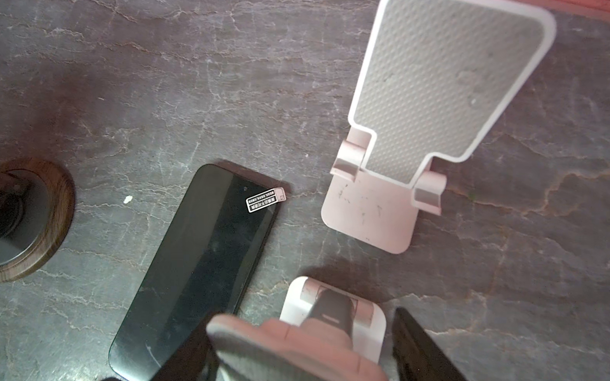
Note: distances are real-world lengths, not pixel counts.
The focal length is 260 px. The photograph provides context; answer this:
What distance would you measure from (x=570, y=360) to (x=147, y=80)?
37.8cm

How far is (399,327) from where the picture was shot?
0.088 meters

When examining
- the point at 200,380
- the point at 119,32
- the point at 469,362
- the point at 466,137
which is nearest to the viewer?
the point at 200,380

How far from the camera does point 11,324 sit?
19.8 cm

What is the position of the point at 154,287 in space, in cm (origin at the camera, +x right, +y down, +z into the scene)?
(-10.7, 6.4, 19.0)

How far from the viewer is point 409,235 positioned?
0.189 meters

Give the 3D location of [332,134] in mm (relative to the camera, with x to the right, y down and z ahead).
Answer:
(23, -44, 217)

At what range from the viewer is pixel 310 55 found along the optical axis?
23.4 centimetres

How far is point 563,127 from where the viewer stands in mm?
206

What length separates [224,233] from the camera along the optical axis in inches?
7.66

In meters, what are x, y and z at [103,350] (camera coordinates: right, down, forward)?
(-0.143, 0.106, 0.192)

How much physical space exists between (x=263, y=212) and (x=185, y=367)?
0.414ft

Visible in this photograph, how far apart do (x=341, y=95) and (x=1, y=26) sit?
0.359m

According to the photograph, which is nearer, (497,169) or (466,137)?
(466,137)

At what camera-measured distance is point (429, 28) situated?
0.104 m

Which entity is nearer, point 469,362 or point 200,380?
point 200,380

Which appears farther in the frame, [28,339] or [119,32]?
[119,32]

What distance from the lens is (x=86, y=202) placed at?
216mm

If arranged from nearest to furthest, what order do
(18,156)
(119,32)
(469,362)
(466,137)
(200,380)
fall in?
(200,380) → (466,137) → (469,362) → (18,156) → (119,32)

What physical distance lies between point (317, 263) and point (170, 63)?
21.5 cm

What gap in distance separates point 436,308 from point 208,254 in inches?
6.42

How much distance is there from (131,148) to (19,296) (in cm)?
13.1

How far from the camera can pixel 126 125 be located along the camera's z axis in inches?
9.02
